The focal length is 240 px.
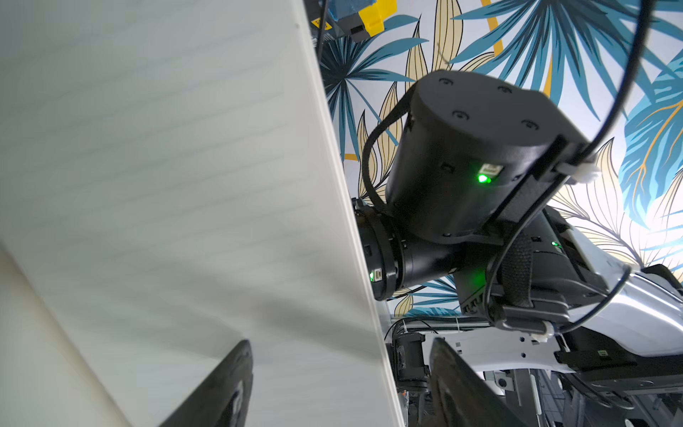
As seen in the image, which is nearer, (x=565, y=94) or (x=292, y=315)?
(x=292, y=315)

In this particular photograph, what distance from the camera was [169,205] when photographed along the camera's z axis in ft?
0.234

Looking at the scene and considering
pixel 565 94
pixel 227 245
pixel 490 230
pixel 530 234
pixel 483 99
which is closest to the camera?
pixel 227 245

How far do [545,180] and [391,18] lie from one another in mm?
548

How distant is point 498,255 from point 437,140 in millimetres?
79

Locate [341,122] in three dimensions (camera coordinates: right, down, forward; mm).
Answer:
(3, -219, 622)

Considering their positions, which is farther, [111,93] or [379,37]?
[379,37]

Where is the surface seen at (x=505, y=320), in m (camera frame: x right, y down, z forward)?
(0.096, 0.059, 0.139)

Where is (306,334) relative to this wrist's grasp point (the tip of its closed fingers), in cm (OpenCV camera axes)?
(-1.4, -0.5, 0.1)

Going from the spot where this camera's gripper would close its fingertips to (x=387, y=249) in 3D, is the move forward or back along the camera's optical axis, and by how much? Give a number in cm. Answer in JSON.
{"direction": "forward", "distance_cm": 4.5}

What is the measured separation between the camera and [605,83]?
47.2 cm

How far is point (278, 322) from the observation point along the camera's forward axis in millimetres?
94

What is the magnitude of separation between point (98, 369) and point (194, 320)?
5.3 cm

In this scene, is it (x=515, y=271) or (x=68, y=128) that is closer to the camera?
(x=68, y=128)

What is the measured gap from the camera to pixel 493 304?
0.140 metres

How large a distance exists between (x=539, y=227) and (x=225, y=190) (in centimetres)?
19.1

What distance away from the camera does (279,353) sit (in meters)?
0.099

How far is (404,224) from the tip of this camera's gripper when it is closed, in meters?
0.067

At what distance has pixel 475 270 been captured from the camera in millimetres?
152

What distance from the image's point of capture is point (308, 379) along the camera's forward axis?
0.103 m

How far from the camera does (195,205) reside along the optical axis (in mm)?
72

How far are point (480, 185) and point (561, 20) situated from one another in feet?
1.984

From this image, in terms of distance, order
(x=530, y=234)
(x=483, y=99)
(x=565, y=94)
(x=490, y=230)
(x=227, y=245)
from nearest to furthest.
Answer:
(x=227, y=245) < (x=483, y=99) < (x=490, y=230) < (x=530, y=234) < (x=565, y=94)

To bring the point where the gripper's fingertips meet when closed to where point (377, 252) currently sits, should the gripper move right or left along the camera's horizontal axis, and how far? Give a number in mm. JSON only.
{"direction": "right", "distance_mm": 21}

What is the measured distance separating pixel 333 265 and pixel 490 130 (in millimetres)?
75

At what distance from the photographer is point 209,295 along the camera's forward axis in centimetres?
8.7

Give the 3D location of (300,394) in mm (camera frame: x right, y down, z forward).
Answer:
(-18, 75, 106)
